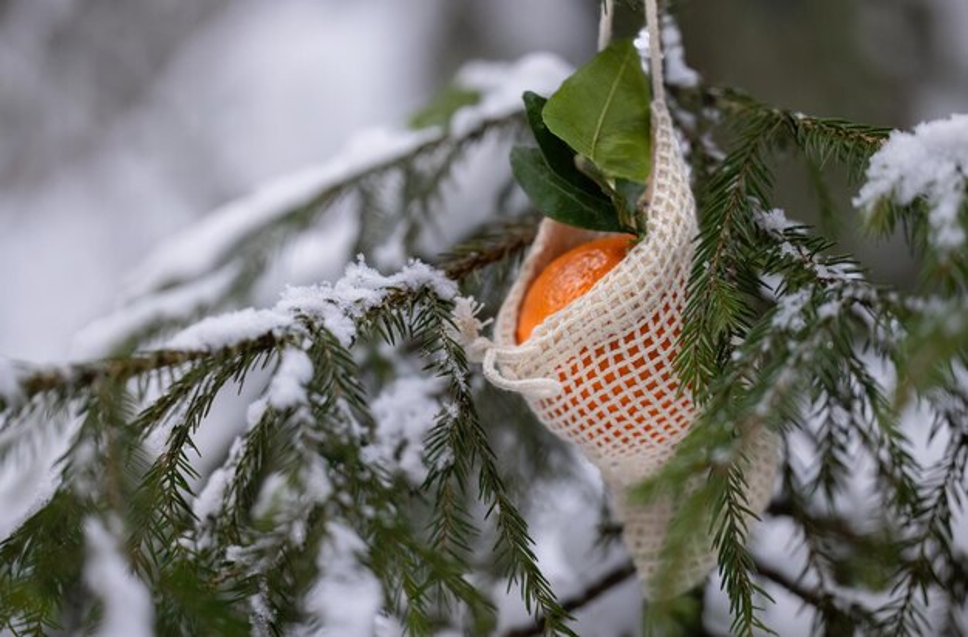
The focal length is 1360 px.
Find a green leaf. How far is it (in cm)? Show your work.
Pixel: (606, 112)
Edge pixels: (599, 53), (616, 177)
Size in pixels = √((616 - 599)² + (177 - 53)²) = 125 px
True size ≈ 4.2 cm
Depth = focal length × true size / size in pixels = 1360 × 4.2 / 125 = 45.7 cm
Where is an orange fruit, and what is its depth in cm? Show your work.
Pixel: (617, 367)
Edge pixels: (565, 252), (653, 441)
Size in pixels = √((653 - 565)² + (441 - 252)²) = 208 px
True size ≈ 6.9 cm
Depth = focal length × true size / size in pixels = 1360 × 6.9 / 208 = 45.1 cm
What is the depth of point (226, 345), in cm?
41.1
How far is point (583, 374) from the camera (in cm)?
44.5
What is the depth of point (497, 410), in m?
0.583
